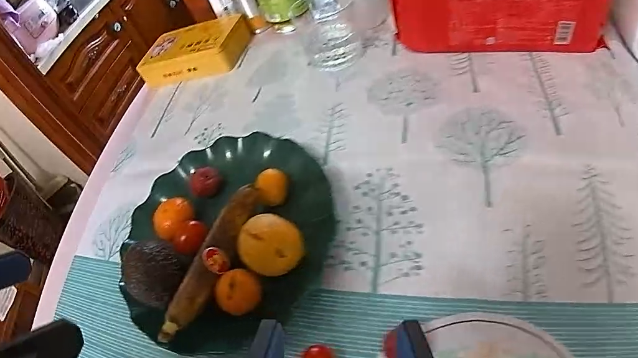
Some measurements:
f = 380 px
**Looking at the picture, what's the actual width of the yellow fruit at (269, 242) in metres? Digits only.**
0.055

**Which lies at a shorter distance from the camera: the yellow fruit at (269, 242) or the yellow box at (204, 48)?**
yellow fruit

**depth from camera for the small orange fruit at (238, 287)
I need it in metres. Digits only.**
0.305

